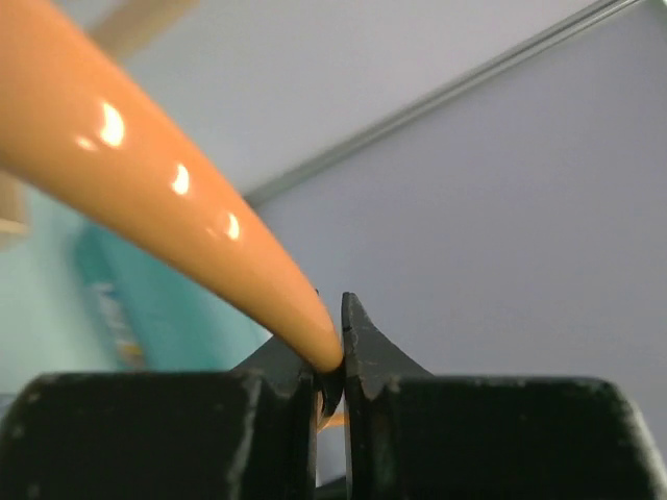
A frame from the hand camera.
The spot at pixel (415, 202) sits 908 mm from the camera.
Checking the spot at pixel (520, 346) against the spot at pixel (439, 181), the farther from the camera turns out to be the spot at pixel (439, 181).
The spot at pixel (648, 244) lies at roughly 714 mm from the camera.
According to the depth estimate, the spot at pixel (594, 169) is 769 mm from the camera.
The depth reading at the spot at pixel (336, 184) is 1000 mm.
